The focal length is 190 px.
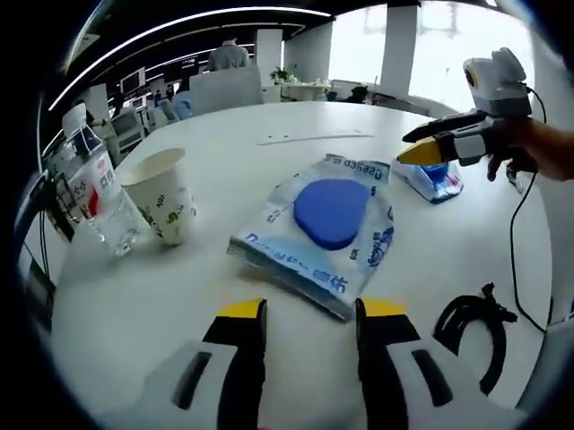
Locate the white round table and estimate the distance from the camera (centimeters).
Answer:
(224, 121), 53.6 centimeters

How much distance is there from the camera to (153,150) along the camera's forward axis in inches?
15.31

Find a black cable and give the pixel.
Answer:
(496, 336)

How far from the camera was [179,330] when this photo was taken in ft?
0.341

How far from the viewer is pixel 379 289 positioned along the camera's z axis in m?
0.140

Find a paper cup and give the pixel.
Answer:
(168,198)

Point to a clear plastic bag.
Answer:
[318, 228]

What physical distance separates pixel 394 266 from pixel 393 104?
2.668 meters

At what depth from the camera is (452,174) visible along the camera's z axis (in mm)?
279

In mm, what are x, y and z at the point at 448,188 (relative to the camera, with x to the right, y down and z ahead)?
(247, -56, 253)

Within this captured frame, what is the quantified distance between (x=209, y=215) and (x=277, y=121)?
41.5cm

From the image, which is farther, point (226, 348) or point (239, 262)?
point (239, 262)

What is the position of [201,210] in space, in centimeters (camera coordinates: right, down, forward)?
(-12.3, -1.2, 20.3)

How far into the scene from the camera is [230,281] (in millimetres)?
141

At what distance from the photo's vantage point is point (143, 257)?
147mm

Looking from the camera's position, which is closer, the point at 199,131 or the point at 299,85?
the point at 199,131

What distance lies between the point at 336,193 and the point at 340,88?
2832mm

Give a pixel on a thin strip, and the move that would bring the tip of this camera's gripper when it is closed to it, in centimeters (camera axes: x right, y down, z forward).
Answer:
(313, 139), offset (2.2, -22.7, 25.9)

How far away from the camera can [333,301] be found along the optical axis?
12.6 cm

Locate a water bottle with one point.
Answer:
[93,193]

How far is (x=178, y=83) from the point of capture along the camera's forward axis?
1.854m

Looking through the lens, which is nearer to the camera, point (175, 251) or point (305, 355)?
point (305, 355)

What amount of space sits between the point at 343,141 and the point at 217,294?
377 mm
